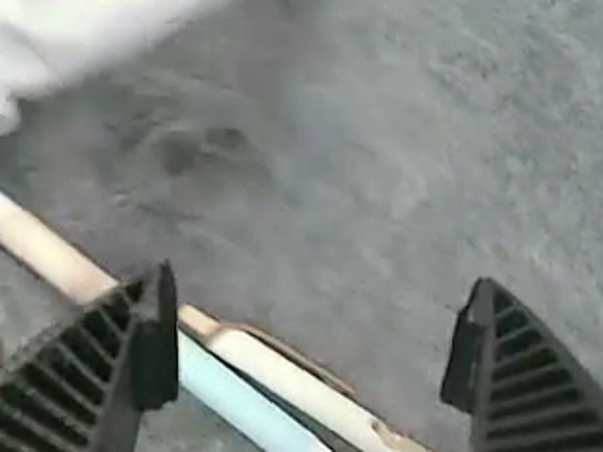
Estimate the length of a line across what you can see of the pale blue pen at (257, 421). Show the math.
True span ≈ 1.3 cm
Edges: (245, 438), (274, 401)
Span in the image = sqrt((274 - 245)^2 + (438 - 401)^2) = 47 px
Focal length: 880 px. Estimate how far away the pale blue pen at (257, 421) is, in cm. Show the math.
Depth = focal length * true span / span in the image = 880 * 1.3 / 47 = 24.3 cm
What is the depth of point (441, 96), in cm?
32.5
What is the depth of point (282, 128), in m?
0.305
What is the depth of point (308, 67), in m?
0.319
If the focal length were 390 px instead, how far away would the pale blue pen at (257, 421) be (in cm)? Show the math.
Depth = focal length * true span / span in the image = 390 * 1.3 / 47 = 10.8 cm
